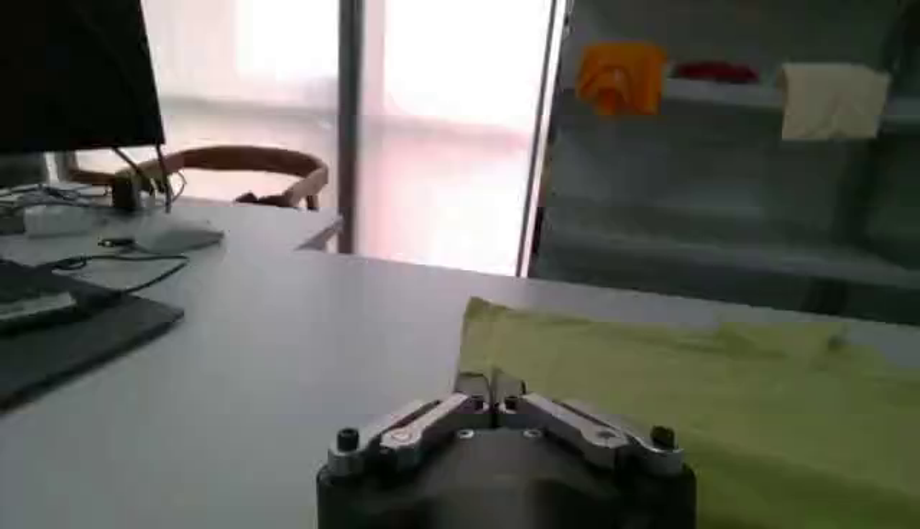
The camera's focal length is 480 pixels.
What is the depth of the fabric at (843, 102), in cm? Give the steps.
True span ~ 19.7 cm
Opposite edges: (787, 102), (886, 102)
Span in the image = 886 - 787 = 99 px
Depth = focal length * true span / span in the image = 480 * 19.7 / 99 = 95.5 cm
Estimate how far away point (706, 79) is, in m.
1.119
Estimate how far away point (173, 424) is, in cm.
31.6
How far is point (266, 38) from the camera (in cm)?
169.3
